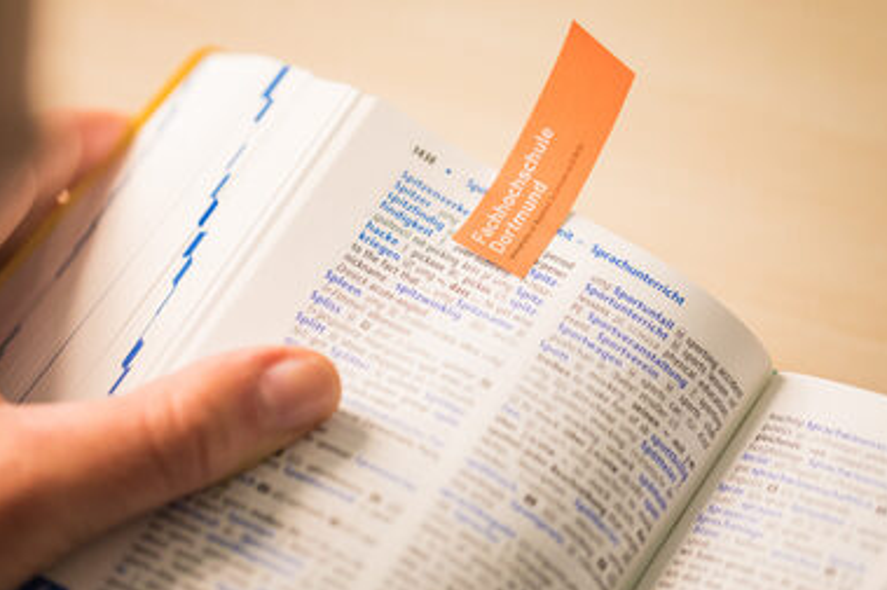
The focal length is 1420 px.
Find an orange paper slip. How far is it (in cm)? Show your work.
Location: (551, 155)
Edges: (494, 263), (607, 50)
Size in pixels = √((607 − 494)² + (263 − 50)²) = 241 px
True size ≈ 6.3 cm
Distance = focal length × true size ÷ size in pixels = 1420 × 6.3 ÷ 241 = 37.1 cm
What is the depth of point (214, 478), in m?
0.33
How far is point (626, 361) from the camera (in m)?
0.35
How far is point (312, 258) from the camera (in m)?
0.35
